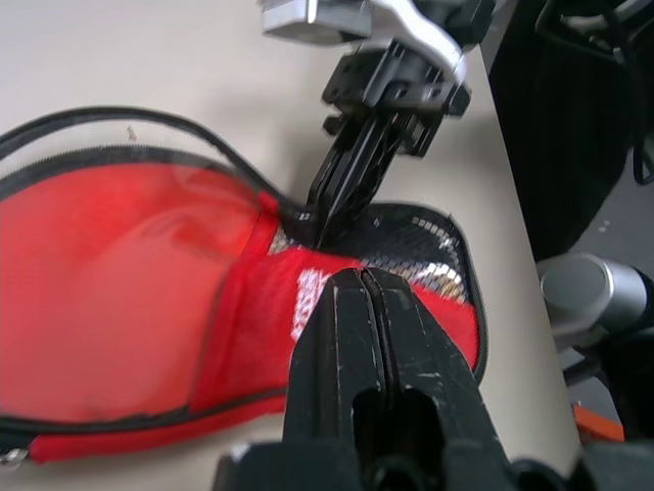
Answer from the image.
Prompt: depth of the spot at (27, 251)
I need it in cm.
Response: Depth: 20.9 centimetres.

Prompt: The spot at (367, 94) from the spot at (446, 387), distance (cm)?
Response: roughly 16.7 centimetres

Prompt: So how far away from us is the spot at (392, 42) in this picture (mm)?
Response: Somewhere near 196 millimetres.

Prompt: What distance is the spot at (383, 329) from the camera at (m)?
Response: 0.070 metres or so.

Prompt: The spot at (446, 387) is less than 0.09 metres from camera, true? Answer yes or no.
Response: yes

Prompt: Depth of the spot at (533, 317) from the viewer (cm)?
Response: The camera is 22.8 centimetres from the spot at (533, 317).

